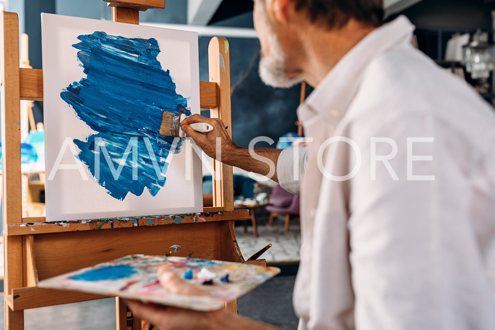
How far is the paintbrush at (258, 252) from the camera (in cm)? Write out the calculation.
Opposite edges: (248, 260), (270, 243)
Actual size across the line of sight ≈ 9.2 cm
Apparent size = √((270 - 248)² + (260 - 243)²) = 28 px
Focal length ≈ 380 px
Distance from the camera = focal length · actual size / apparent size = 380 · 9.2 / 28 = 124.9 cm
